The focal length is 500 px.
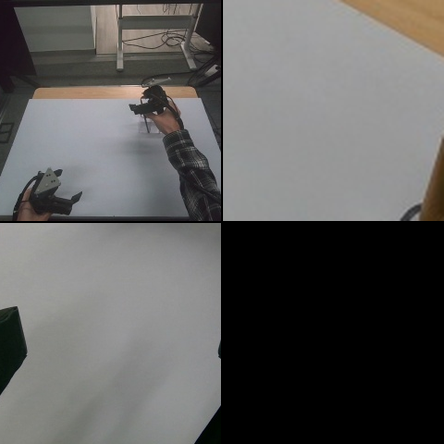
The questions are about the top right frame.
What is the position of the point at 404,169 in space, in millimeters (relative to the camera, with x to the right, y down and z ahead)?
(36, 30, 255)

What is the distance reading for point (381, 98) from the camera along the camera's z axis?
0.914 ft

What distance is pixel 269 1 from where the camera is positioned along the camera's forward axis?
1.038ft

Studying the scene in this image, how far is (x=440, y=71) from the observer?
0.290 m

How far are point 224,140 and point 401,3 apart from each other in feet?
0.537

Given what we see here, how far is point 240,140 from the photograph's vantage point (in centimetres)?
26.1

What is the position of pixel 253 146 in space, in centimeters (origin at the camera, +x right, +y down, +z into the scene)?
(-4.2, 1.9, 25.9)

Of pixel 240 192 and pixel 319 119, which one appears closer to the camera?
pixel 240 192

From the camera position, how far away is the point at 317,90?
0.920ft

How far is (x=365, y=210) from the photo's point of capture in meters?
0.242

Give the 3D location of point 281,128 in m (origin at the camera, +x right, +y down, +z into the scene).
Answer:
(-0.028, 0.010, 0.266)

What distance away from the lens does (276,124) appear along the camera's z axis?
26.7 centimetres

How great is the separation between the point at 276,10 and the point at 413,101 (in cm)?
10.5

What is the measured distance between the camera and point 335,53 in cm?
29.5

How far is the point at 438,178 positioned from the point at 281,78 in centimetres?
17.4

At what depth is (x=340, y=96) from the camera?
0.278 m

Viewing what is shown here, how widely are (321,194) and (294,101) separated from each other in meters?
0.057

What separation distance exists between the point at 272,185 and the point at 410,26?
6.04 inches

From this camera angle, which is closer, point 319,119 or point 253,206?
point 253,206

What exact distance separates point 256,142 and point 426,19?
0.153 metres
